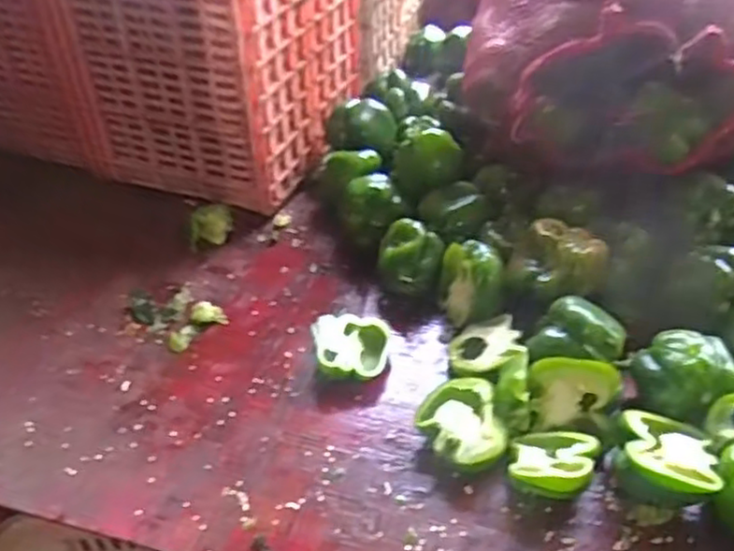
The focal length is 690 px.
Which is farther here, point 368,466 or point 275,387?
point 275,387

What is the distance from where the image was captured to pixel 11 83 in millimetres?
1134

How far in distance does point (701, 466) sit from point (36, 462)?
620 millimetres

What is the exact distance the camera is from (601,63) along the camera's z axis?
0.826m

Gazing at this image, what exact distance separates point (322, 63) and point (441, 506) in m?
0.724

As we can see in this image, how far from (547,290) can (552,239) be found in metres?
0.059

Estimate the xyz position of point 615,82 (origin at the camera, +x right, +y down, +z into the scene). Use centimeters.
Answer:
(28.5, -21.7, 82.6)

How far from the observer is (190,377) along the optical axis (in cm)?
74.2

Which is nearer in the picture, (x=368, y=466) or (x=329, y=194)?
(x=368, y=466)

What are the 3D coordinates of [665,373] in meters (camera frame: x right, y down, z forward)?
(0.284, 0.096, 0.659)

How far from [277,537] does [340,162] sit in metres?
0.554

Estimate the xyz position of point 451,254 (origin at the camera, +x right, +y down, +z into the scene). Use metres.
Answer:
(0.098, -0.021, 0.817)

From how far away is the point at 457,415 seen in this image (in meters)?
0.638

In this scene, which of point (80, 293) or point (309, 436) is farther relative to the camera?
point (80, 293)

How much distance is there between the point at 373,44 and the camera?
4.210 feet

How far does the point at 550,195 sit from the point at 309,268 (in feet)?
1.052

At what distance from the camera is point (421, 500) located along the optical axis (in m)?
0.615

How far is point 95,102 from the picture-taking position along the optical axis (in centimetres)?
104.8

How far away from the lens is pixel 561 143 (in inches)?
33.81

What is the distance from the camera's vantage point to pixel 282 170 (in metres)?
1.012

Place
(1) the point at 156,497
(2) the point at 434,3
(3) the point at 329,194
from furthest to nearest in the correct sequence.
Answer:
(2) the point at 434,3 > (3) the point at 329,194 > (1) the point at 156,497

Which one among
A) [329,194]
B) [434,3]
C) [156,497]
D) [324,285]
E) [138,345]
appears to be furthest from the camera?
[434,3]

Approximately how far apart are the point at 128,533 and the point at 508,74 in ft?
2.210
